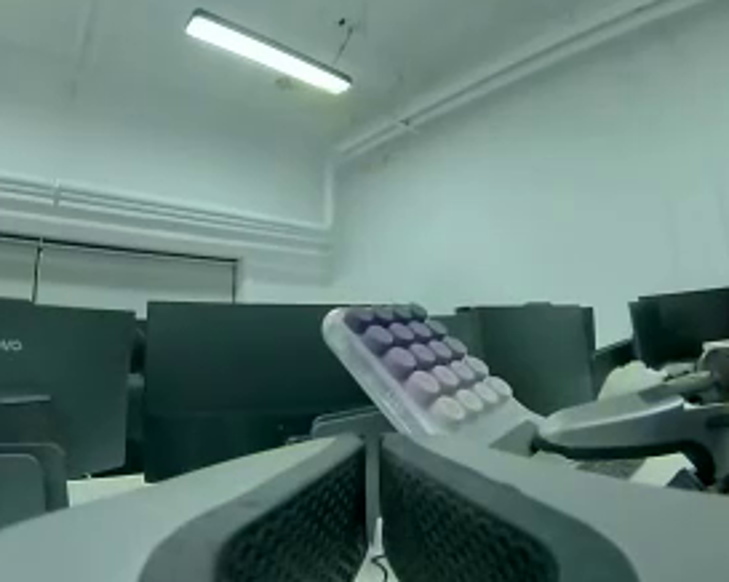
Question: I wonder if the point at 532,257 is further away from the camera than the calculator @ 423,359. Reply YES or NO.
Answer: YES.

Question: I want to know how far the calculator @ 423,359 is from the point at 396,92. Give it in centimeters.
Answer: 360.5 cm.

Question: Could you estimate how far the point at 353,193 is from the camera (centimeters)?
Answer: 385.9 cm.

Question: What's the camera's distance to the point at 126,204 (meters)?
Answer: 2.621 m.

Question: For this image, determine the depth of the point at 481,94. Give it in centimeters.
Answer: 269.1 cm.

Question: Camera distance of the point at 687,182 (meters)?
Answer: 1.892 m.

